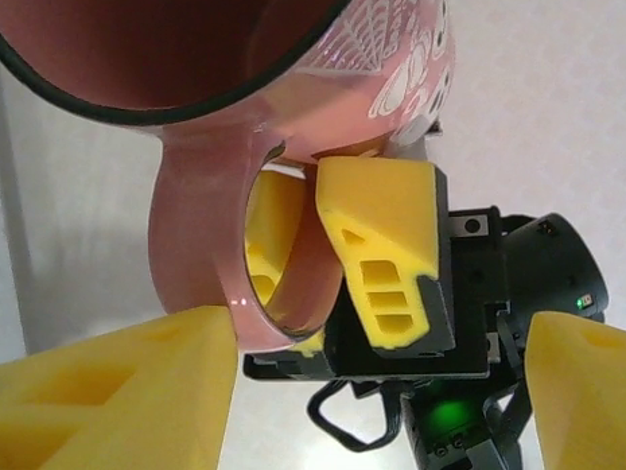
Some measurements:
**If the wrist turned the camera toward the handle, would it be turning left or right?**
left

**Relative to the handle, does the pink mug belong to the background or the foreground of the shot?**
the background

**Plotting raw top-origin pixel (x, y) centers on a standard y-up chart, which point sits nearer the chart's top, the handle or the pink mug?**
the handle

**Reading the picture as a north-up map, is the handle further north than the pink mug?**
no

